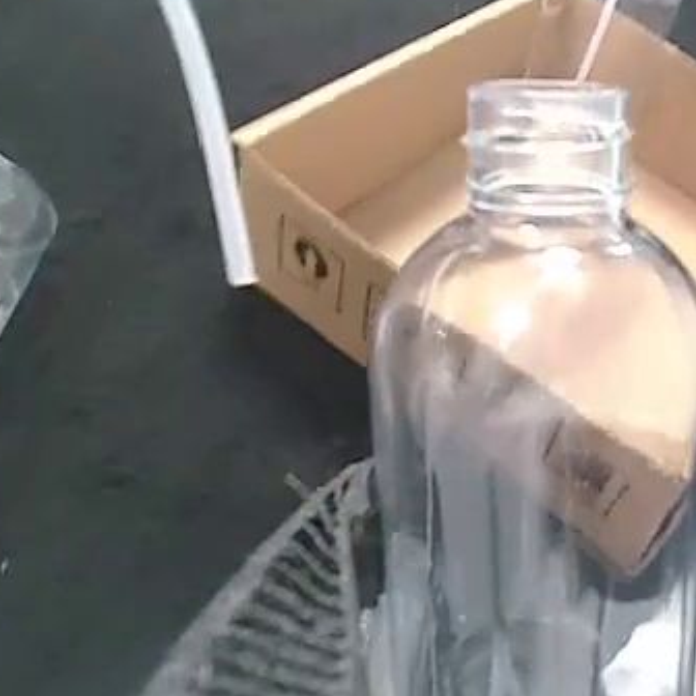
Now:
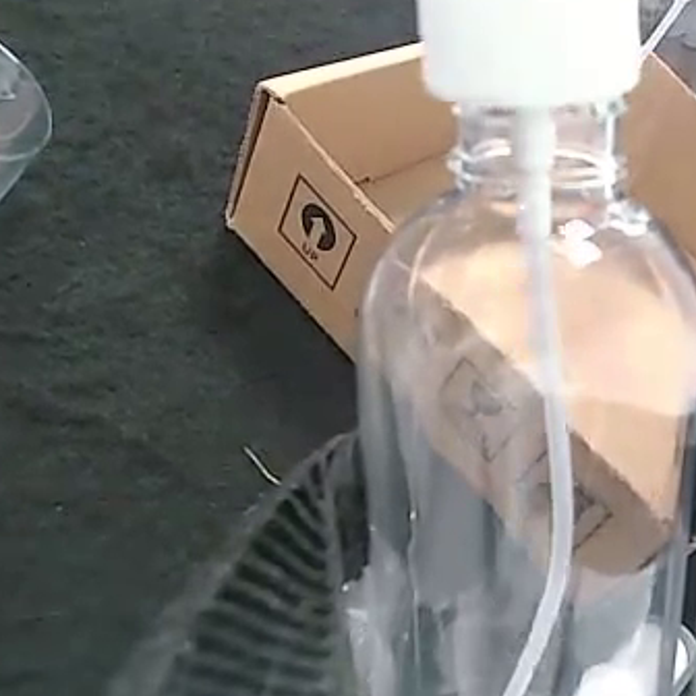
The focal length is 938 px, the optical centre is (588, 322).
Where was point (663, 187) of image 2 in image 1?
[658, 141]
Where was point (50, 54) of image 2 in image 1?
[52, 139]
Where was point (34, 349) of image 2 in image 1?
[78, 419]
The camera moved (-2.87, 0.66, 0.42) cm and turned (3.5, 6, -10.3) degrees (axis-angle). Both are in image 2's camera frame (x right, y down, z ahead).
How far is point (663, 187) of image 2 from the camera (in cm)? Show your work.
Match in image 1: (658, 141)
Lens distortion: small
With the camera's turn undone = (658, 141) rotated by (-3.5, -6, 10.3) degrees = (586, 207)
Disparity in x = 586 - 663 = -77 px
Pixels from centre = 586 - 588 = -2 px
Depth = (focal length * move right - pixels from centre * move ahead) / disparity = (938 * (-2.87) - (-2) * 0.42) / (-77) = (-2692.06 - (-0.84)) / (-77) = -2691.22 / (-77) = 35.0 cm
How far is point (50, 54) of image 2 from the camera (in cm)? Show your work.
Match in image 1: (52, 139)
Lens distortion: small
With the camera's turn undone = (52, 139) rotated by (-3.5, -6, 10.3) degrees = (-38, 81)
Disparity in x = -38 - 50 = -88 px
Pixels from centre = -38 - 588 = -626 px
Depth = (focal length * move right - pixels from centre * move ahead) / disparity = (938 * (-2.87) - (-626) * 0.42) / (-88) = (-2692.06 - (-262.92)) / (-88) = -2429.14 / (-88) = 27.6 cm
